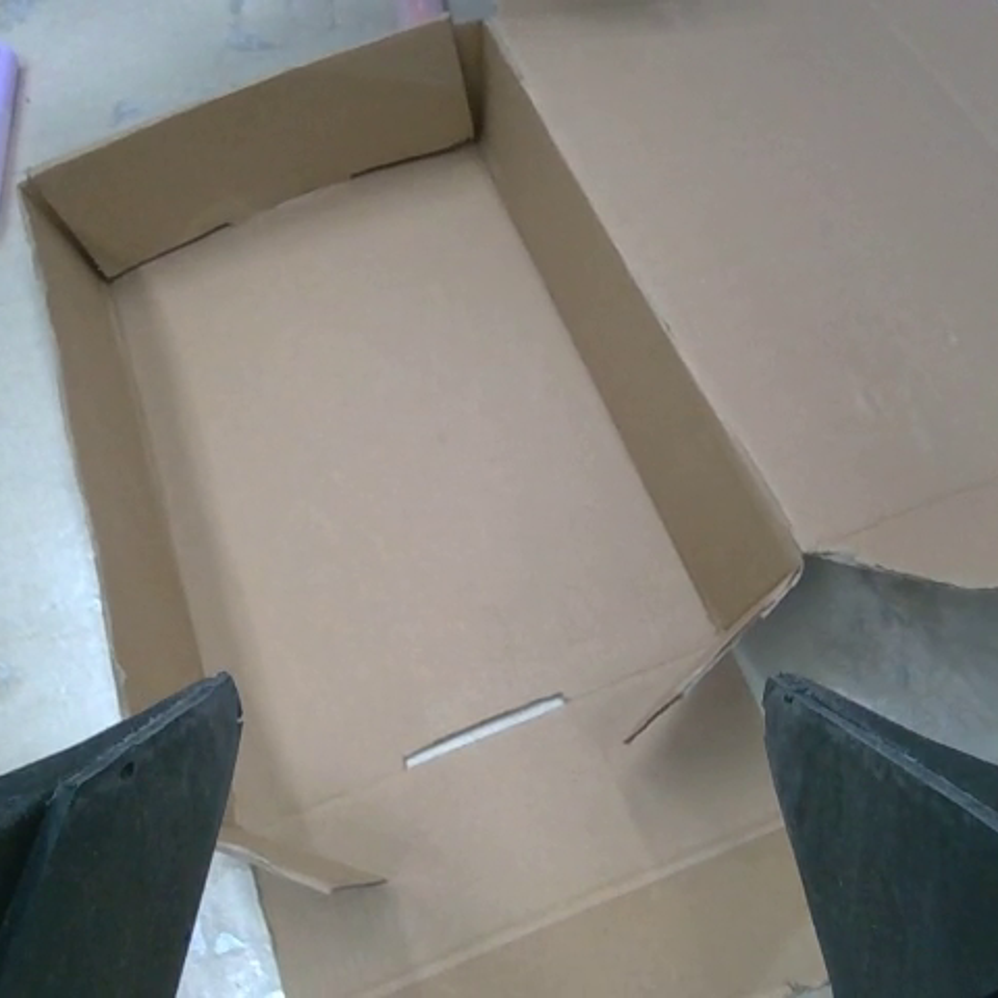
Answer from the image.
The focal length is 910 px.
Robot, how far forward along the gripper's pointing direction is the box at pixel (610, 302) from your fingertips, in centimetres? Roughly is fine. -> Roughly 20 centimeters ahead of the tips.
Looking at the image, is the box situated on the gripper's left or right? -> right
